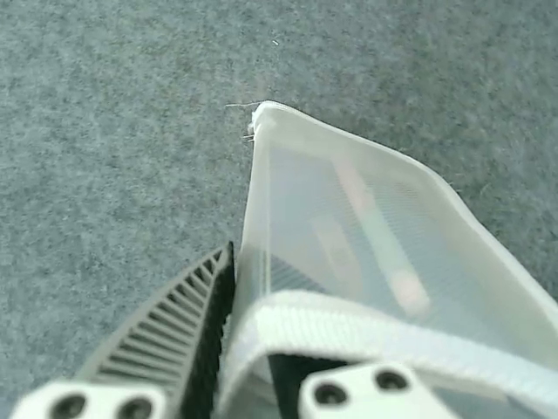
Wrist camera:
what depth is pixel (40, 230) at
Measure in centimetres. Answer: Roughly 25.2 cm.
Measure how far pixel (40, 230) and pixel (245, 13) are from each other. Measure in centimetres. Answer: Roughly 20.7 cm.
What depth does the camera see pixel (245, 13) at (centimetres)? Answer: Roughly 29.2 cm.
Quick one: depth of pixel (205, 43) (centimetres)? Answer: Roughly 28.4 cm.
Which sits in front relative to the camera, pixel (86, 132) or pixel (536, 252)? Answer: Pixel (86, 132).
